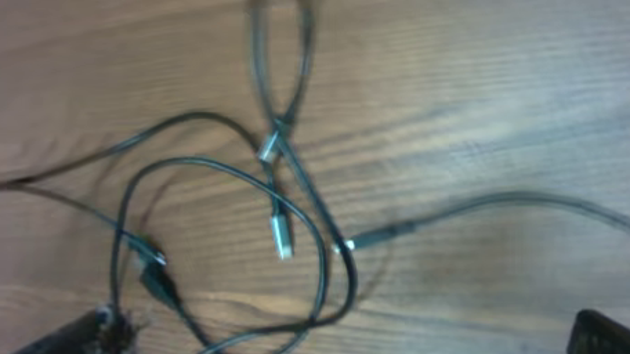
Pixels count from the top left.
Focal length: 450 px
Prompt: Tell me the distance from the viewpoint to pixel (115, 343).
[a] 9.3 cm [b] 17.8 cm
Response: [a] 9.3 cm

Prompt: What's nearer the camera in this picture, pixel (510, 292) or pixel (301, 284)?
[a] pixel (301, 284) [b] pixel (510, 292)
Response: [b] pixel (510, 292)

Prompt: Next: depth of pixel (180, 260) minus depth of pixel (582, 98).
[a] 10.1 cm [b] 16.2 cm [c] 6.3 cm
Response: [a] 10.1 cm

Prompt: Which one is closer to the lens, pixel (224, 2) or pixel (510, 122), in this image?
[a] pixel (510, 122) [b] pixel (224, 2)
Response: [a] pixel (510, 122)

